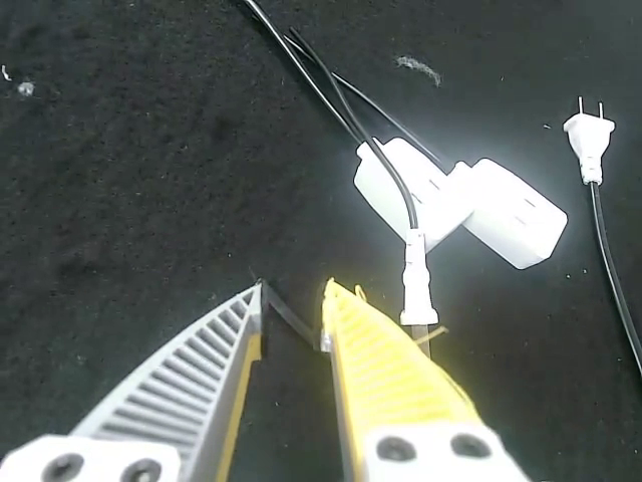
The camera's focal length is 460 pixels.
Farther one, the spot at [297, 175] or the spot at [399, 53]?
the spot at [399, 53]
camera to the spot at [75, 15] distance pls
approximately 21.3 cm
Which of the spot at [380, 131] and the spot at [124, 322] is the camera farther from?
the spot at [380, 131]
How far away from the viewer does the spot at [525, 130] sit?
approximately 24.8 cm
Measure the straight-line distance from the spot at [380, 131] to the spot at [525, 130].
approximately 8.5 cm
